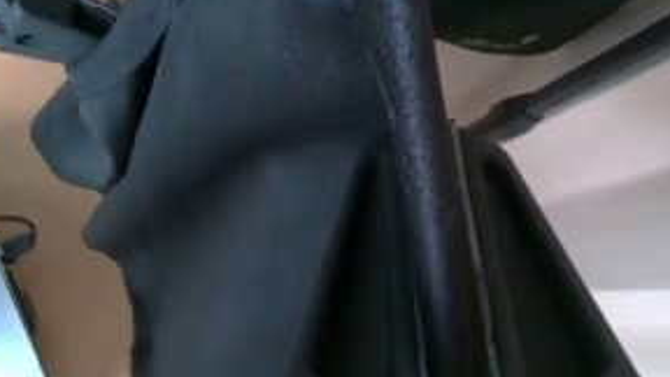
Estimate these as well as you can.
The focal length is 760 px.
Input: Camera-to-pixel (571, 157) range? In meters, please. Leave out the unit.
Output: 0.926
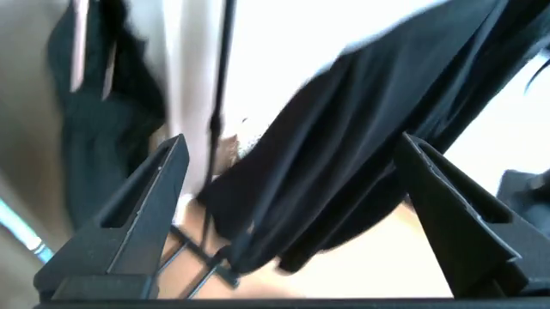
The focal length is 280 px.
Input: Camera-to-pixel (357, 292) range? In meters, please. Leave out the unit.
Output: 1.272
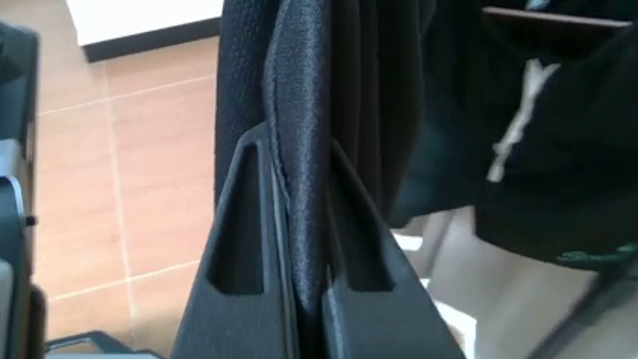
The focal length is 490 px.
Input: Camera-to-pixel (178, 258) range? In meters, please. Leave out the unit.
Output: 1.339
